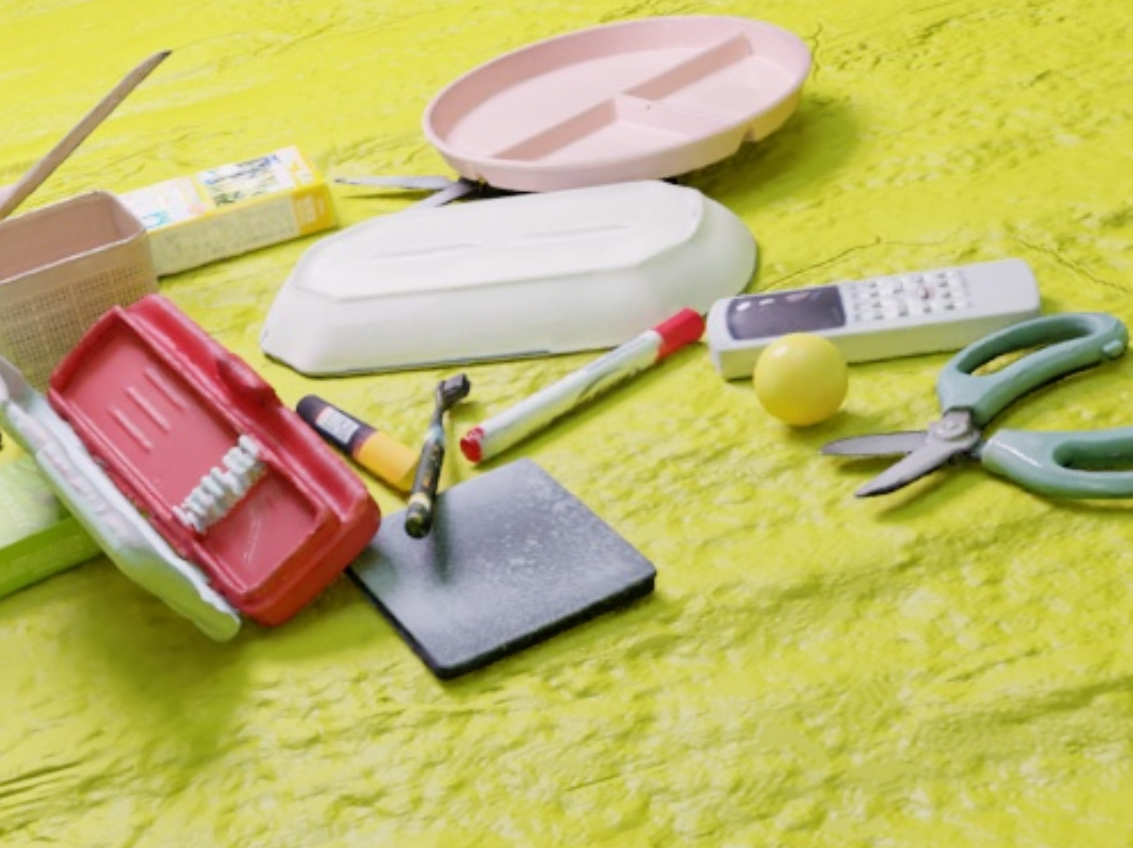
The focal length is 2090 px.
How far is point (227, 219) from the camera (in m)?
1.261
